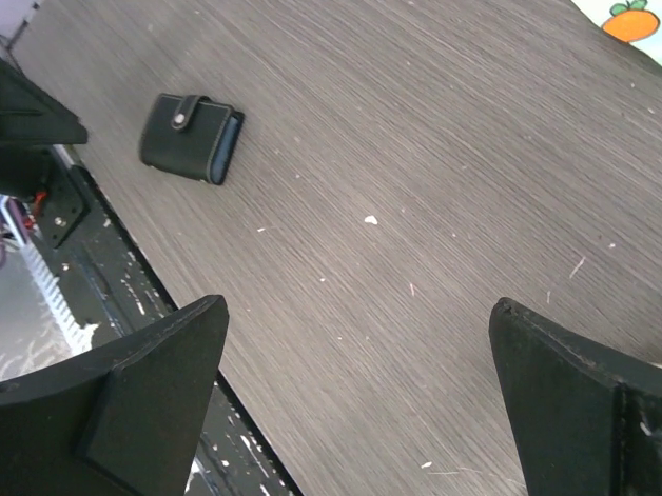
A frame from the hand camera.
Looking at this photo, what's the depth of the spot at (x=416, y=162) (m)? Roughly is fine. Answer: The spot at (x=416, y=162) sits 0.35 m from the camera.
Is the separation between the spot at (x=271, y=405) and the camera under 0.3 m? Answer: no
Distance of the spot at (x=244, y=324) from camera < 0.6 m? Answer: yes
